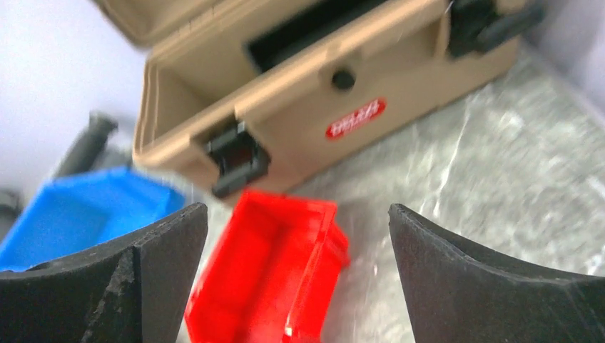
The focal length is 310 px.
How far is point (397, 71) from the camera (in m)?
0.322
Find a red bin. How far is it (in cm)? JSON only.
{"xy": [263, 289], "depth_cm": 36.2}
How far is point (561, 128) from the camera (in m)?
0.325
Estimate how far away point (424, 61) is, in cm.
32.1
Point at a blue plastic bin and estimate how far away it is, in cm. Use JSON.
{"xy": [89, 207], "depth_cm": 54.7}
